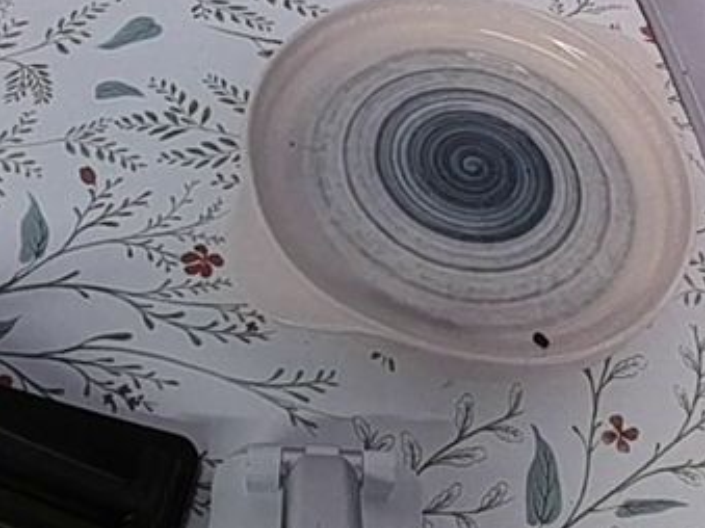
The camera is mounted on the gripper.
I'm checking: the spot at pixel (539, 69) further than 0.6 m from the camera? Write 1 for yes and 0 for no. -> 0
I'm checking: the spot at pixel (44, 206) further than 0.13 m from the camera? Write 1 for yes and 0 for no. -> 1
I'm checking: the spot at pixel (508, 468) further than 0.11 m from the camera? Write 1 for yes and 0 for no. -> 1
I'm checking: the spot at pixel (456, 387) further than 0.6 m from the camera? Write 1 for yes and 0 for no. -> 0
